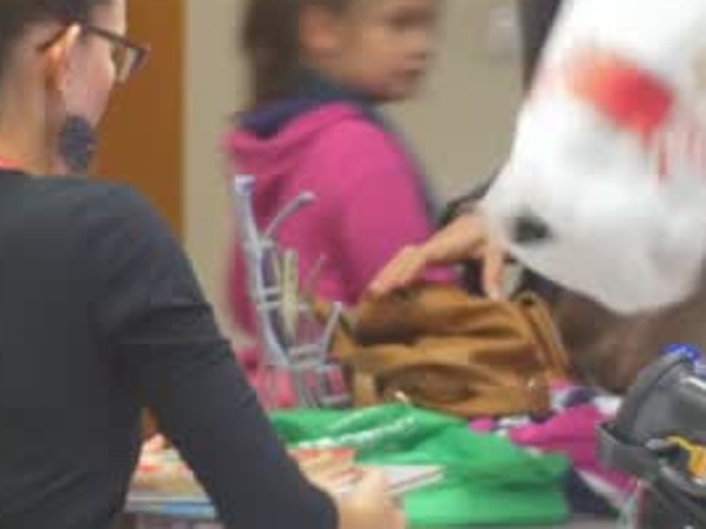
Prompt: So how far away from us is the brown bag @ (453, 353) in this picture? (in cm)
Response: 290.6

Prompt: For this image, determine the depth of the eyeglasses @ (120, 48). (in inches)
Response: 104.7

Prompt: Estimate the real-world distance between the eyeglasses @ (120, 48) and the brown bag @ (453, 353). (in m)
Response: 0.479

